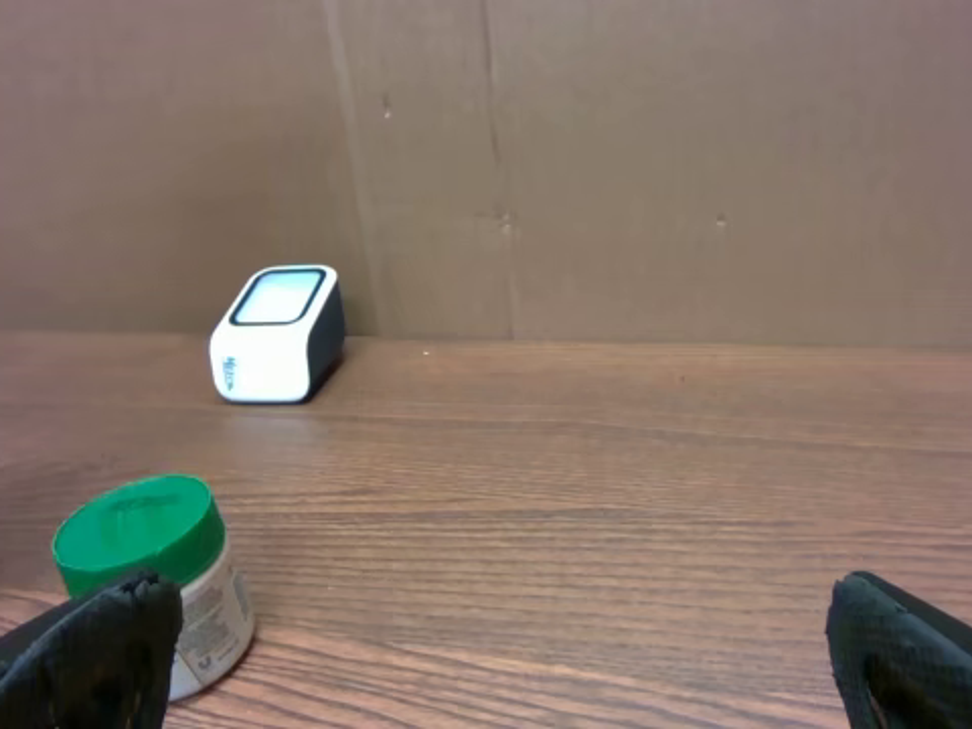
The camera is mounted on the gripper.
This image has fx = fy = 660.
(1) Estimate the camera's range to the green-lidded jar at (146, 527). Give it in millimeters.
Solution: About 286 mm
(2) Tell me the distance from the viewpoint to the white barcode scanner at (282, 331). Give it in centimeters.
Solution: About 55.2 cm
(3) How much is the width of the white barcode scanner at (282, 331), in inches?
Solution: About 4.4 in
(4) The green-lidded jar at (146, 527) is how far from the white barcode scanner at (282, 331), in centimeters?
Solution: About 28.6 cm
